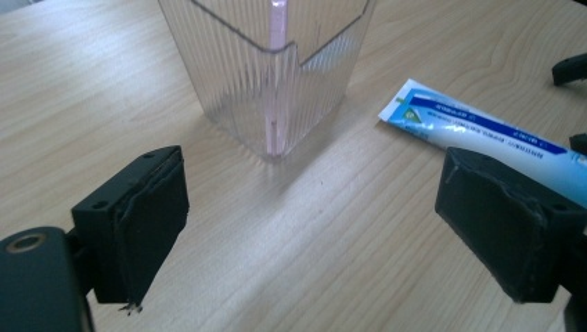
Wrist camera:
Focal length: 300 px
Q: Give the depth of the spot at x=202, y=230 relative to the camera.
A: 20cm
Q: Is it the spot at x=118, y=155 or the spot at x=338, y=105 that's closer to the camera?
A: the spot at x=118, y=155
Q: Which is at a greater distance from the camera, the spot at x=204, y=282 or the spot at x=561, y=93?
A: the spot at x=561, y=93
Q: How much is the distance from the spot at x=338, y=105 to the spot at x=202, y=230?
A: 15cm
